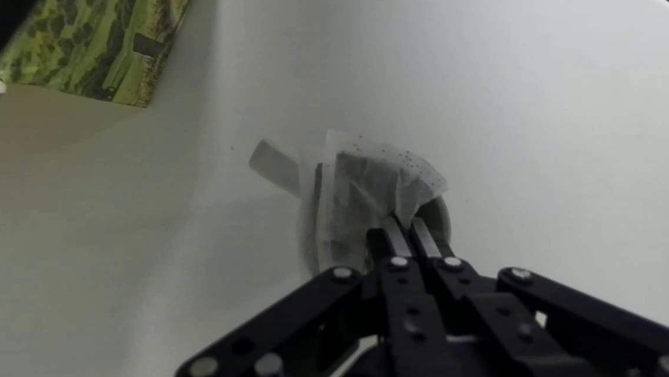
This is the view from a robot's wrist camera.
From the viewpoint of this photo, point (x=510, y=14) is 29 cm away.
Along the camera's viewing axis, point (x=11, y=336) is 33 cm out.
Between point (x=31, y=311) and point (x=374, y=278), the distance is 32 cm.
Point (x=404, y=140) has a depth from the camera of 30 cm.
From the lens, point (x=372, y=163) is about 17 cm away.
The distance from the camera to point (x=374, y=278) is 13 cm.
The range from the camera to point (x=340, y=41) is 29 cm.
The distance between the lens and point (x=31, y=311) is 32 cm.
